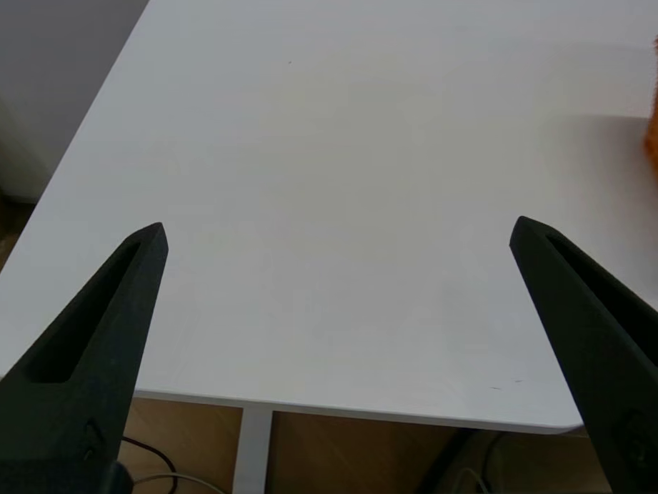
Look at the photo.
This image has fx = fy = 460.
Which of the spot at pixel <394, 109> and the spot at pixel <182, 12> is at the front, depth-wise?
The spot at pixel <394, 109>.
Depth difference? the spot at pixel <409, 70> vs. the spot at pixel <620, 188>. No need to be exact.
8cm.
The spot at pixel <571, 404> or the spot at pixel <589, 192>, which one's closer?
The spot at pixel <571, 404>.
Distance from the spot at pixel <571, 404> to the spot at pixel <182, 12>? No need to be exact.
56cm.
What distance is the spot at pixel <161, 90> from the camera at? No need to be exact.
46cm.
